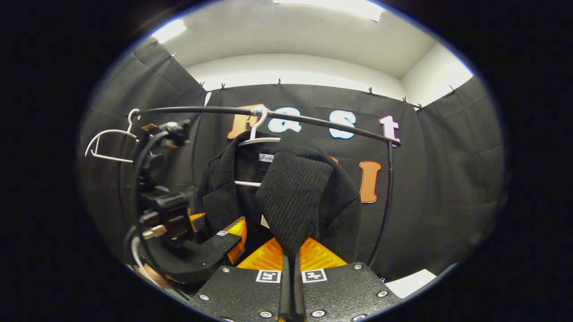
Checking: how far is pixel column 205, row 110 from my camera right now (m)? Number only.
0.308
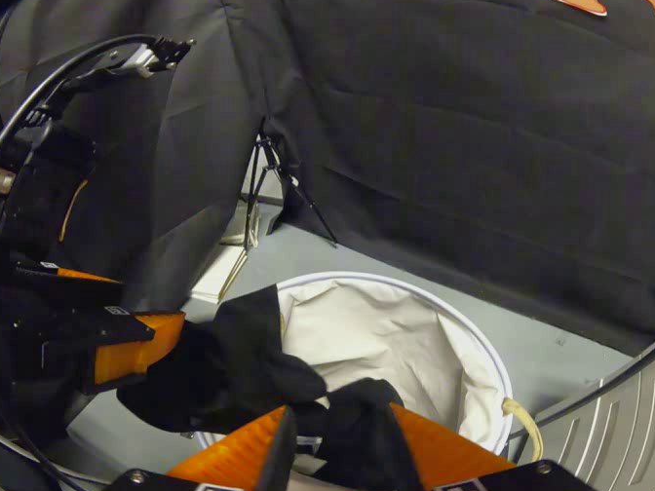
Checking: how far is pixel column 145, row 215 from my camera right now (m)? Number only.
0.961
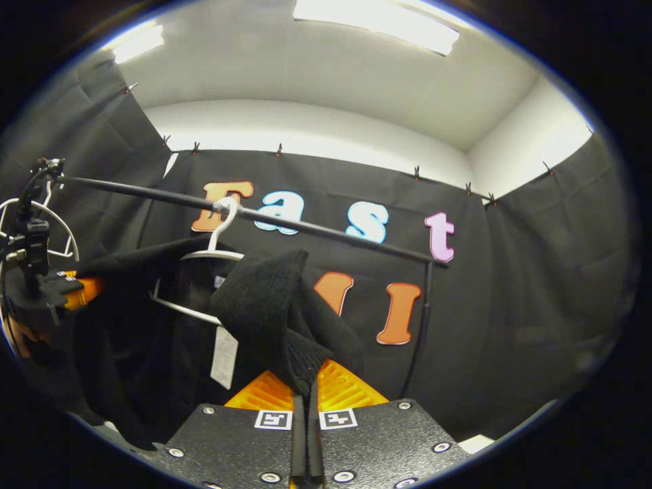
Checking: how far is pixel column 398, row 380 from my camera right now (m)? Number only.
0.742
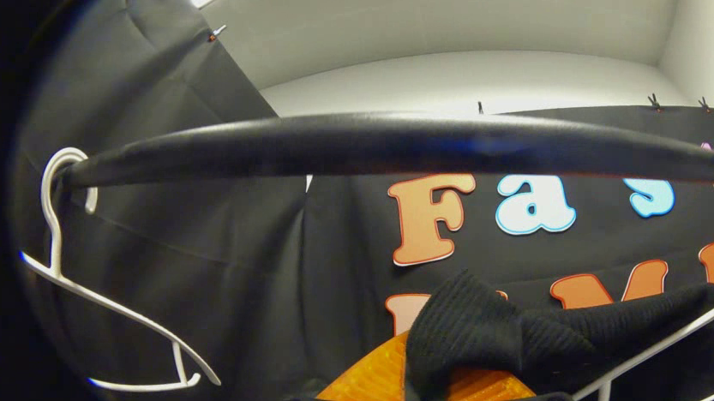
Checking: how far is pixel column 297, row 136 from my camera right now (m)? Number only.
0.076
